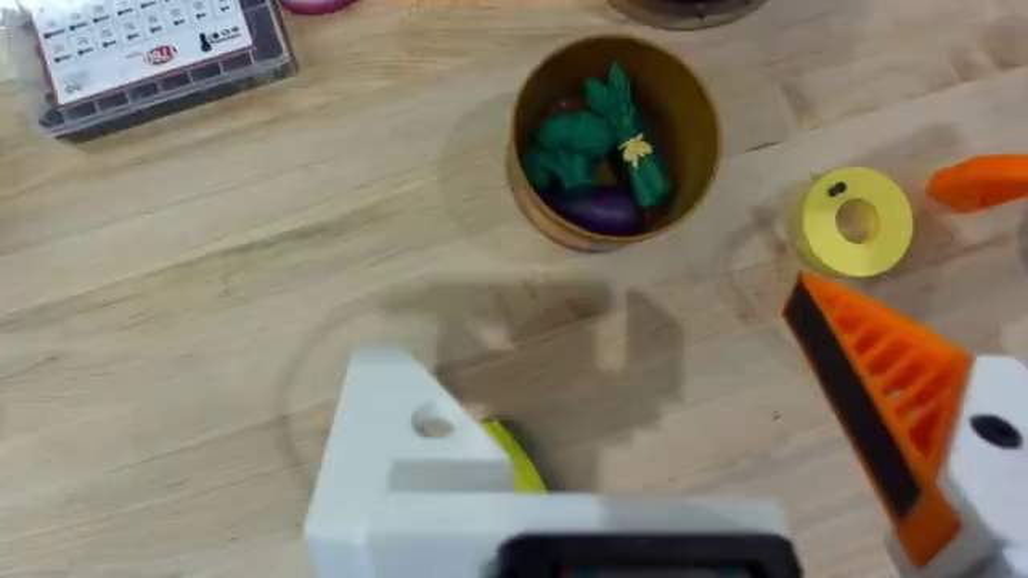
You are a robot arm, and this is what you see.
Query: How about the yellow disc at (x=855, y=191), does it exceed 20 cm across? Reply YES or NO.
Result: NO.
